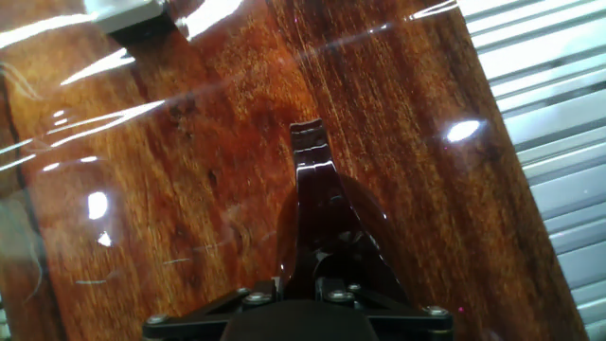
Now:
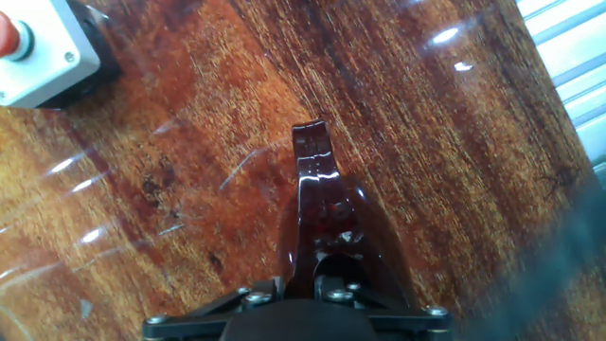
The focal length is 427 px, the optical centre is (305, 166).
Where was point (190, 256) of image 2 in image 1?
[194, 169]
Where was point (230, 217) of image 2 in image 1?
[230, 144]
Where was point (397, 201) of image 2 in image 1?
[359, 152]
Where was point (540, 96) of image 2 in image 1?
[478, 91]
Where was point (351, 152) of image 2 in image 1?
[330, 110]
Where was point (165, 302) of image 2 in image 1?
[166, 203]
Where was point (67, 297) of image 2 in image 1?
[91, 186]
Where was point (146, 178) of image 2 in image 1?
[173, 105]
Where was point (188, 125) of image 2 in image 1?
[213, 71]
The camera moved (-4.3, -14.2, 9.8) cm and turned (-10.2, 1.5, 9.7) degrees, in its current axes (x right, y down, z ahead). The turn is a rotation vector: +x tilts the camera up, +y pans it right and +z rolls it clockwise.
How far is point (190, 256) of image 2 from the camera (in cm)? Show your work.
In image 1: (194, 169)
Lens distortion: small
Without the rotation = (194, 169) rotated by (10.2, -1.5, -9.7) degrees = (176, 113)
Parallax in y = 113 - 256 = -143 px
Pixels from centre = 113 - 166 = -53 px
Depth = (focal length * move down - pixels from centre * move ahead) / parallax = (427 * (-14.2) - (-53) * 9.8) / (-143) = (-6063.4 - (-519.4)) / (-143) = -5544 / (-143) = 38.8 cm
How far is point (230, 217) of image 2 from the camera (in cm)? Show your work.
In image 1: (230, 144)
Lens distortion: small
Without the rotation = (230, 144) rotated by (10.2, -1.5, -9.7) degrees = (207, 81)
Parallax in y = 81 - 217 = -136 px
Pixels from centre = 81 - 166 = -85 px
Depth = (focal length * move down - pixels from centre * move ahead) / parallax = (427 * (-14.2) - (-85) * 9.8) / (-136) = (-6063.4 - (-833)) / (-136) = -5230.4 / (-136) = 38.5 cm
